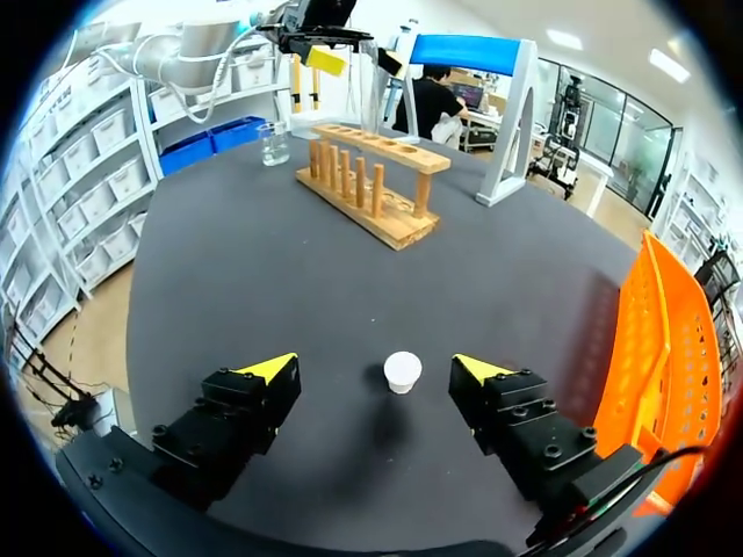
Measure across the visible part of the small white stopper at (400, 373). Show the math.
True size ≈ 2.2 cm
Endpoints: (383, 373), (422, 373)
Size in pixels = 422 − 383 = 39 px
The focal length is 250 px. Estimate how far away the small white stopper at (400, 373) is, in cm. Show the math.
Distance from the camera = focal length × true size / size in pixels = 250 × 2.2 / 39 = 14.1 cm
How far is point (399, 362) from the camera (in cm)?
13.5
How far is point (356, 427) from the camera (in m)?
0.129
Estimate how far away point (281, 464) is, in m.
0.106
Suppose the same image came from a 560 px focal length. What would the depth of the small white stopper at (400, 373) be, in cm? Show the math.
Distance from the camera = focal length × true size / size in pixels = 560 × 2.2 / 39 = 31.6 cm
